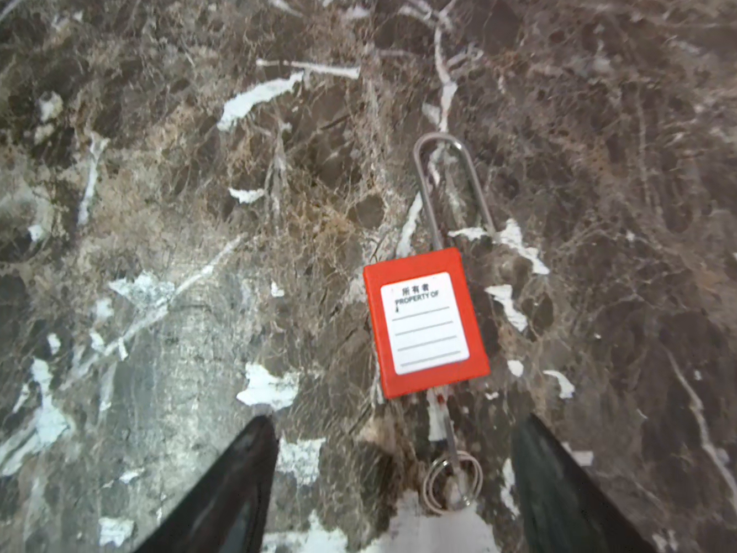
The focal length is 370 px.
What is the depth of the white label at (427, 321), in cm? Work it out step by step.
Real size ≈ 2.7 cm
Opposite edges: (388, 331), (459, 314)
Size in pixels = √((459 − 388)² + (331 − 314)²) = 73 px
Distance = focal length × real size ÷ size in pixels = 370 × 2.7 ÷ 73 = 13.7 cm
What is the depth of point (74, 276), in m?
0.161
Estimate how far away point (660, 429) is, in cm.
14.4
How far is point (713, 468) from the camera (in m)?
0.140
